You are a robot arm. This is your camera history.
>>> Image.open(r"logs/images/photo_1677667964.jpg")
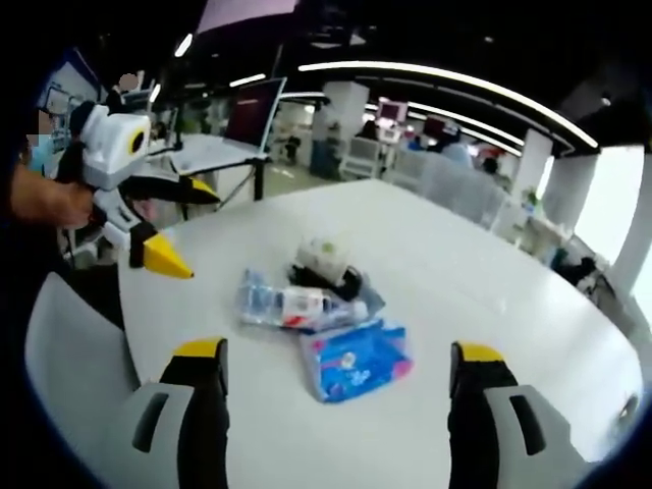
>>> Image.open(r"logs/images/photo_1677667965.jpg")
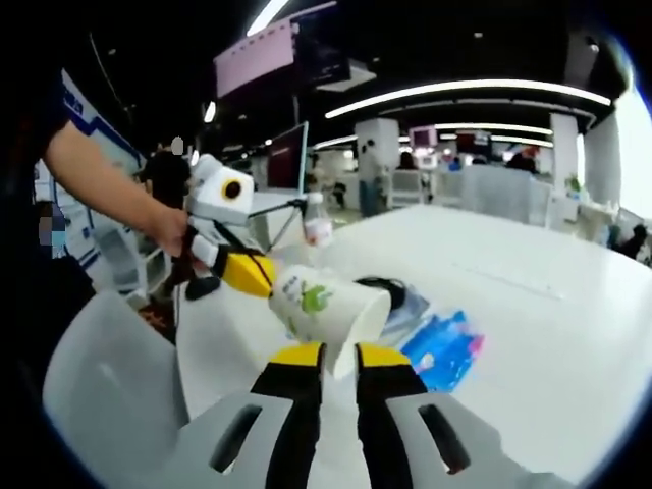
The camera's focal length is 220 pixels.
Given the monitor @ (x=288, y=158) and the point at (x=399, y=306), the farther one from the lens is the monitor @ (x=288, y=158).
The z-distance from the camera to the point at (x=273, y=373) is 68 mm.
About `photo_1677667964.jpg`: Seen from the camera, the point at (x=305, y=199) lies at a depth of 705 mm.
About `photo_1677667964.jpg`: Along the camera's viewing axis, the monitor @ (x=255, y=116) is 543 mm out.
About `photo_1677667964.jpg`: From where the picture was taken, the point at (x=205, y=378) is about 64 mm away.
